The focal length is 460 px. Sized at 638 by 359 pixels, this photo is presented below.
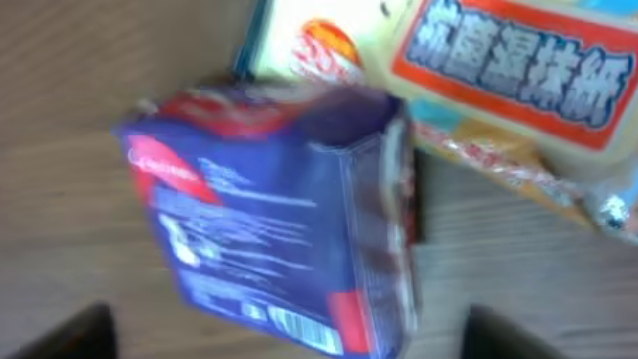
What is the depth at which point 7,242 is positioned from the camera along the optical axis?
0.36 metres

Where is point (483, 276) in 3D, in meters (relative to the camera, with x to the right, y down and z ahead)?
(0.088, 0.052, 0.254)

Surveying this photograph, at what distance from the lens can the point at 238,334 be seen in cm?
32.8

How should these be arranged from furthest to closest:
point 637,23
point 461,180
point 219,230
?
point 461,180, point 219,230, point 637,23

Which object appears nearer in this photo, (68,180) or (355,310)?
(355,310)

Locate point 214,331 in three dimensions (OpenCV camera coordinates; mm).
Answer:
(-77, 111, 333)

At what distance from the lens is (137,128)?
191mm

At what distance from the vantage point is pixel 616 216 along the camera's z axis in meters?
0.18

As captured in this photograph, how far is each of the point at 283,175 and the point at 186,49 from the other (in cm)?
11.9

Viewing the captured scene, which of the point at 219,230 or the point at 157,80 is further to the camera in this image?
the point at 157,80

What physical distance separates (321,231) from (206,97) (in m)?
0.08

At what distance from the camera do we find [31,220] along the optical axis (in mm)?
335

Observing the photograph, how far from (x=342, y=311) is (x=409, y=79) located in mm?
97

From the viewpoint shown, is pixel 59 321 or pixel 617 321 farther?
pixel 59 321

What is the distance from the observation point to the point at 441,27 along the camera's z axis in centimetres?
17.1

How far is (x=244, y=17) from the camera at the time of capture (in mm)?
223

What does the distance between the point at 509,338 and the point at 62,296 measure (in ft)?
1.26

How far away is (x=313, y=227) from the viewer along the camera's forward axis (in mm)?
167

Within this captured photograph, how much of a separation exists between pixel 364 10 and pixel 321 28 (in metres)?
0.02

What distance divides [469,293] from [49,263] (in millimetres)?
312

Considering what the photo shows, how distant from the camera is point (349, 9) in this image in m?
0.17

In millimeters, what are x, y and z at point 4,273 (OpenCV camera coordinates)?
(-271, 82, 376)

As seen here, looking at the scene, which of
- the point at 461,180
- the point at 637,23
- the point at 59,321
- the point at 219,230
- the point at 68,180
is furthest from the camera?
the point at 59,321
